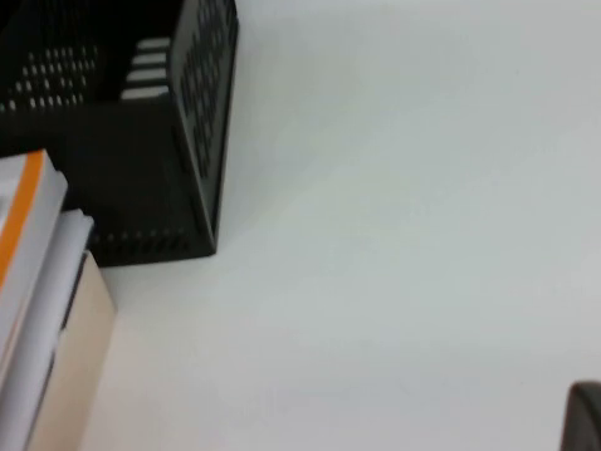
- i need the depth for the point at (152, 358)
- 0.335 m
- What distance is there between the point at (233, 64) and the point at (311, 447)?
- 0.316 m
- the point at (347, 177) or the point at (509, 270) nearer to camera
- the point at (509, 270)
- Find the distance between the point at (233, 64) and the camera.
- 0.534 m
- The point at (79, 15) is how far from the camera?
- 0.480 m
